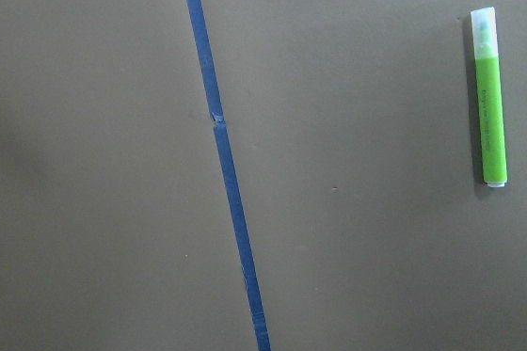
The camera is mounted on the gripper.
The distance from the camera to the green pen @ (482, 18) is 320 millimetres.
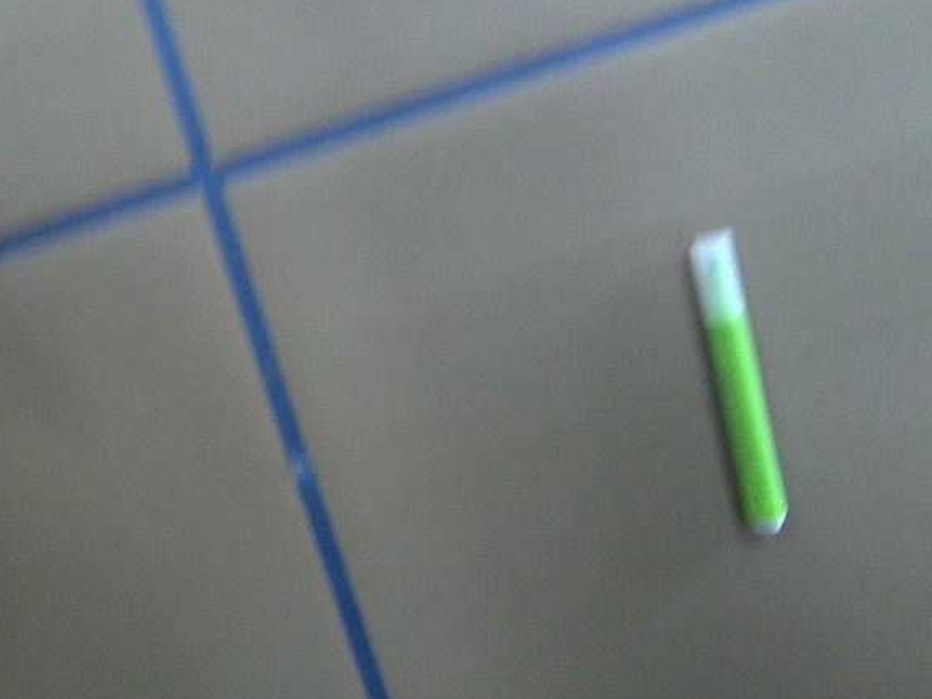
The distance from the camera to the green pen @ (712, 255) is 343 millimetres.
